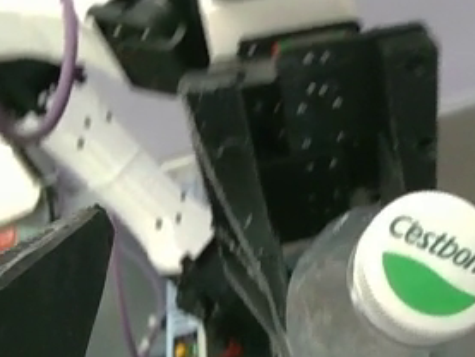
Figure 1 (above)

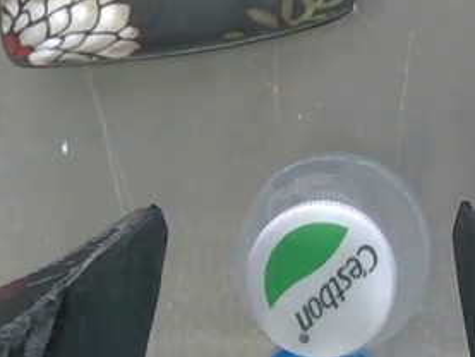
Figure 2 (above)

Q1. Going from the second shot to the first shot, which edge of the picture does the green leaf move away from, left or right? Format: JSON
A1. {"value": "left"}

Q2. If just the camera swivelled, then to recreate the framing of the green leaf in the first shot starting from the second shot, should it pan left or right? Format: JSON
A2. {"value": "left"}

